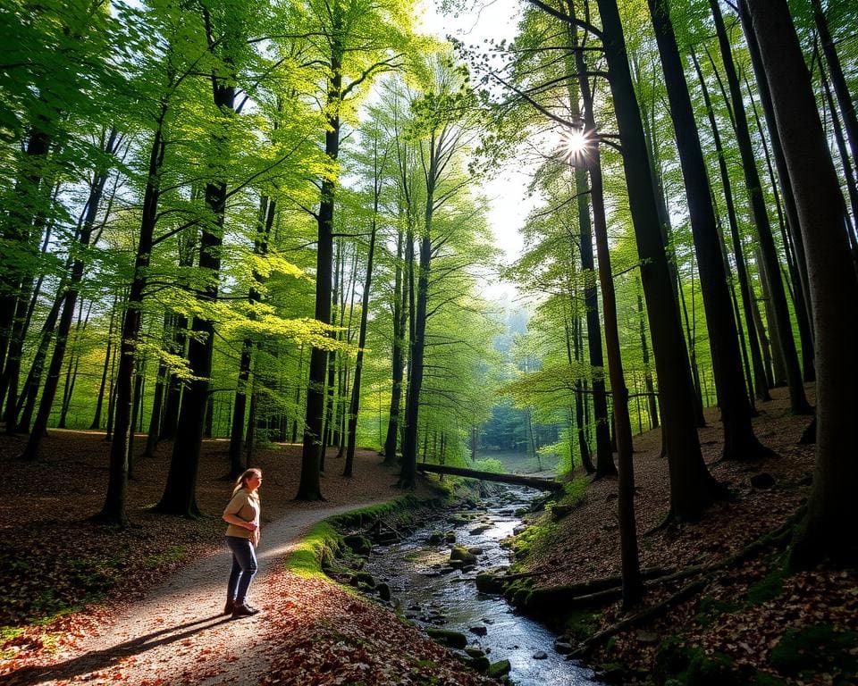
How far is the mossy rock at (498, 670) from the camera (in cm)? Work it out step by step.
Endpoints: (486, 673), (511, 665)
True size ≈ 36.3 cm
Apparent size = √((511 - 486)² + (673 - 665)²) = 26 px
Focal length ≈ 410 px
Distance from the camera = focal length × true size / apparent size = 410 × 36.3 / 26 = 572.4 cm
